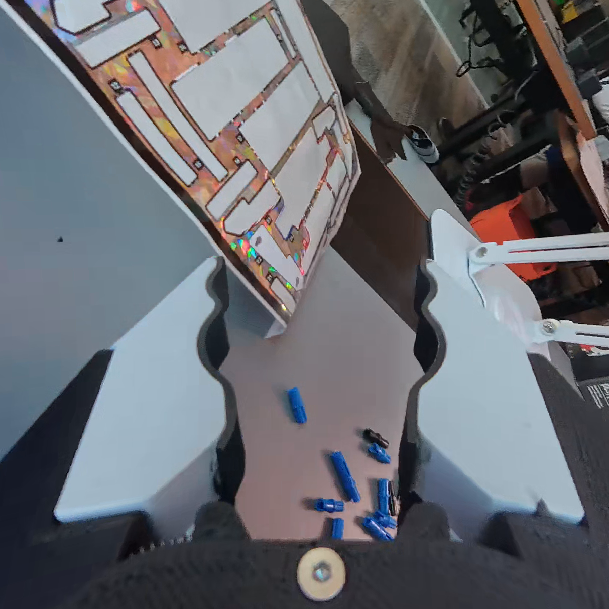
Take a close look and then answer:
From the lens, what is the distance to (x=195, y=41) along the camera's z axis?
153 millimetres

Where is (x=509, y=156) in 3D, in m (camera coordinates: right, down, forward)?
(0.932, -0.670, 1.764)

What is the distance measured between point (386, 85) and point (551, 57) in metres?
1.048

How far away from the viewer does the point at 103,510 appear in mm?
63

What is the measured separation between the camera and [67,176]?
0.149 m

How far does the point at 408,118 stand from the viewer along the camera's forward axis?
7.090 ft

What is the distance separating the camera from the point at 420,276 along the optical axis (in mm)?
122

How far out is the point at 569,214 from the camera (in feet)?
5.755

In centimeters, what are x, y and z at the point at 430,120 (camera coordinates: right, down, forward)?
(76.5, -110.7, 237.3)

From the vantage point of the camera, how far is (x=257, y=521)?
159mm

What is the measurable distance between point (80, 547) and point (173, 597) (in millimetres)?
18

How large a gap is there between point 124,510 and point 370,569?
3.7 cm

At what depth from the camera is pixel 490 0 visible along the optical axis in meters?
1.163

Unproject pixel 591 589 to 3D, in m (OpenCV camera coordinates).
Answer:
(0.037, 0.037, 0.051)

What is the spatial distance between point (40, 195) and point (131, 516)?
0.122 m

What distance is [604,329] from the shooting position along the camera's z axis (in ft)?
1.214
